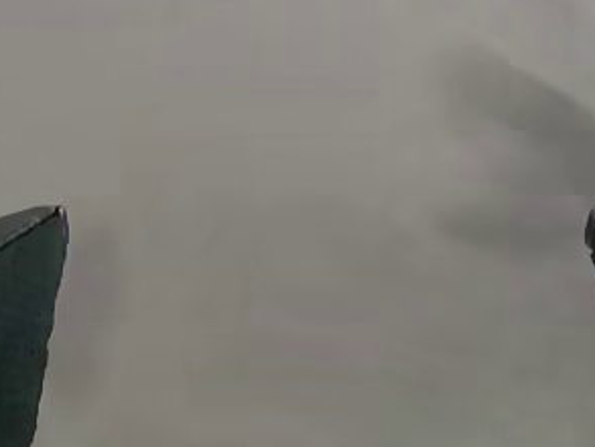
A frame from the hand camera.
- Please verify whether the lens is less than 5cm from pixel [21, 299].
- no
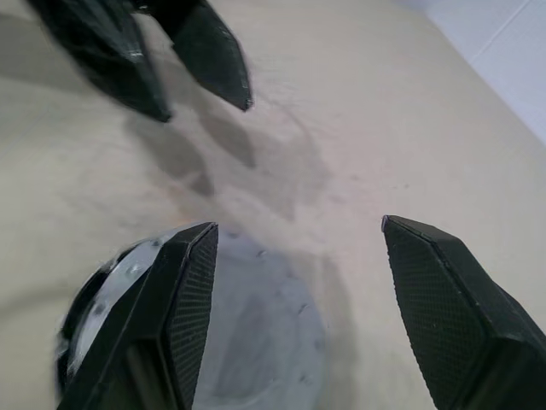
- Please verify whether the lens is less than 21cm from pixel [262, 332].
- yes
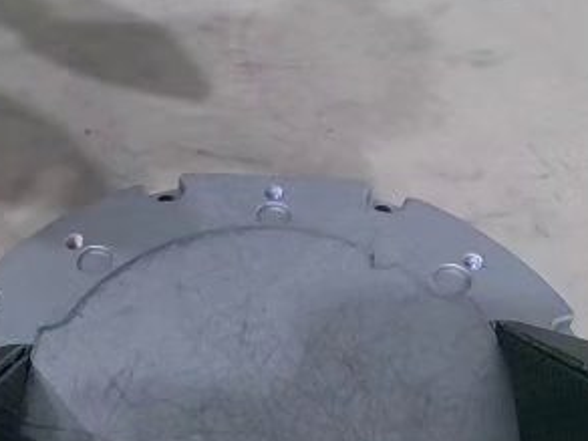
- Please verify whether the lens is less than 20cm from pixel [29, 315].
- yes
